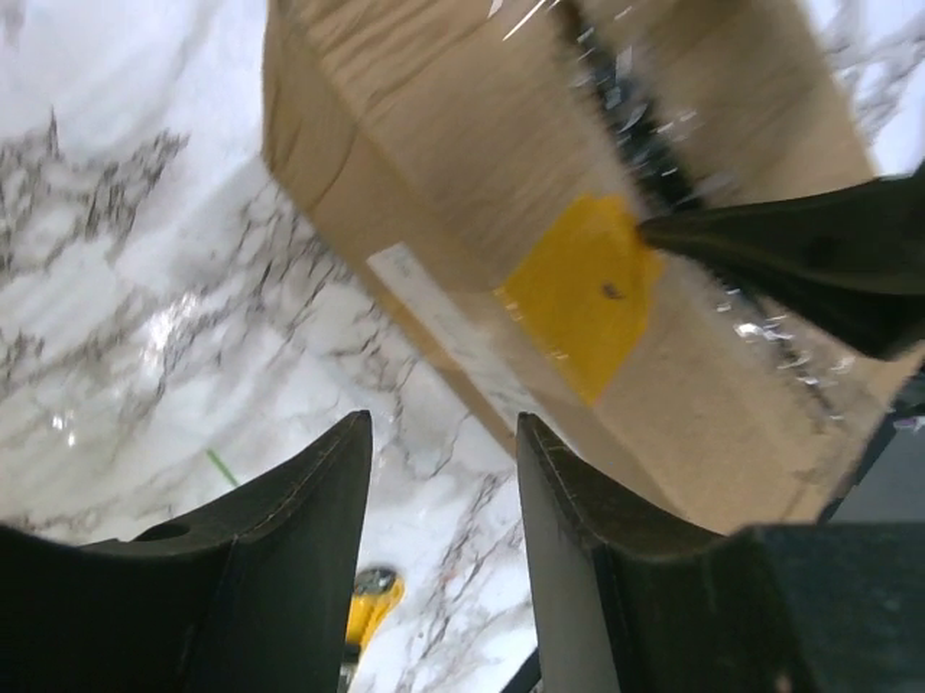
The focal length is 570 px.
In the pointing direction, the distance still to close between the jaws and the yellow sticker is 0.05 m.
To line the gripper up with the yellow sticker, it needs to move 0.04 m right.
